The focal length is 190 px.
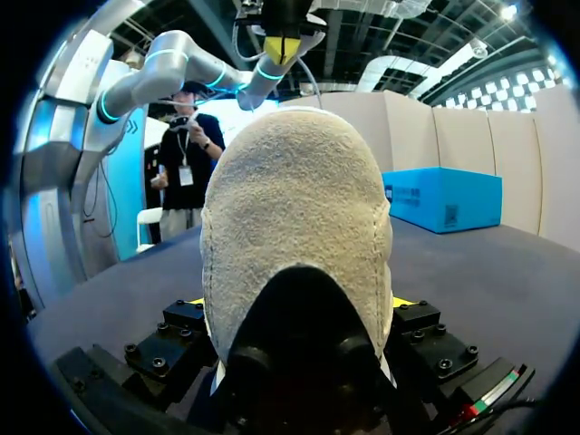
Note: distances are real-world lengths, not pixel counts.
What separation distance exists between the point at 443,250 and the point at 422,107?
228.3 cm

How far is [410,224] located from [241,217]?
0.475 m

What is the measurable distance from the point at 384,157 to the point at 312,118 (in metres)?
1.893

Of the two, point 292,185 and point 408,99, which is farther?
point 408,99

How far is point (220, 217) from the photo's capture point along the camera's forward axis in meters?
0.066

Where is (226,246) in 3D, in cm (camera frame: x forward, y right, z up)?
(6.4, -2.7, -0.8)

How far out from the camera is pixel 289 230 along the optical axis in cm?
6.2

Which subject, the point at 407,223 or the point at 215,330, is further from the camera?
the point at 407,223

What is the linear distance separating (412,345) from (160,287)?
0.824ft

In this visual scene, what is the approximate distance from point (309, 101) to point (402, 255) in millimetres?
2033

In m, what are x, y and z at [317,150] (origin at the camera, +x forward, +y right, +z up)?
(0.066, 0.005, 0.026)

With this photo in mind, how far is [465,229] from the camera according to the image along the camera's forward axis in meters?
0.329

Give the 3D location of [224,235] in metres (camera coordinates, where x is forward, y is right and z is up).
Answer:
(0.065, -0.028, -0.004)

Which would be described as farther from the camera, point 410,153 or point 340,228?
point 410,153

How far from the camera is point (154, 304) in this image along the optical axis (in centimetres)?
14.1

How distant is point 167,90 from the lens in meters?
0.292

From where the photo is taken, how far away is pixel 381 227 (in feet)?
0.223

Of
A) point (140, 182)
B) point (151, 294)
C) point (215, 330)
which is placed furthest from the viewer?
point (140, 182)

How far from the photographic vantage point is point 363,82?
384.0cm

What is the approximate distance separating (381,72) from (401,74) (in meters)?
0.622

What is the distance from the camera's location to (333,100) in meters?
1.685

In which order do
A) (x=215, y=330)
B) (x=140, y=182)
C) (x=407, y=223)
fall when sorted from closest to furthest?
(x=215, y=330)
(x=407, y=223)
(x=140, y=182)

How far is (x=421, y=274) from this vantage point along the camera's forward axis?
188 millimetres
